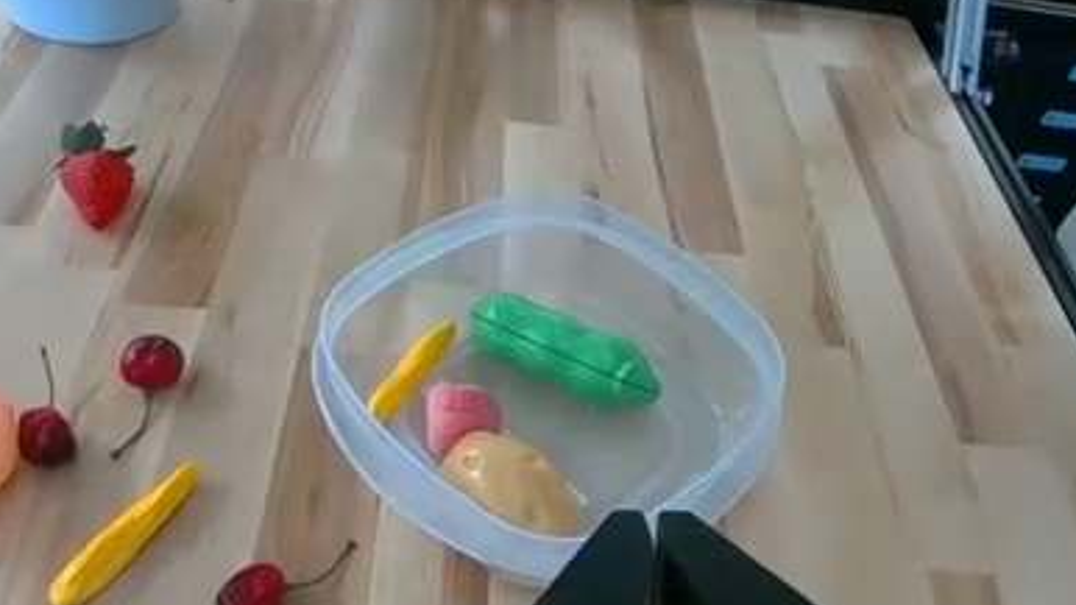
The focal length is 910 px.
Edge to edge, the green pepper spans 33 millimeters.
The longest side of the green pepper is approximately 92 millimeters.
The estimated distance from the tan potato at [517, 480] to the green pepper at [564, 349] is 71 millimeters.
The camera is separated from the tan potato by 349 millimeters.
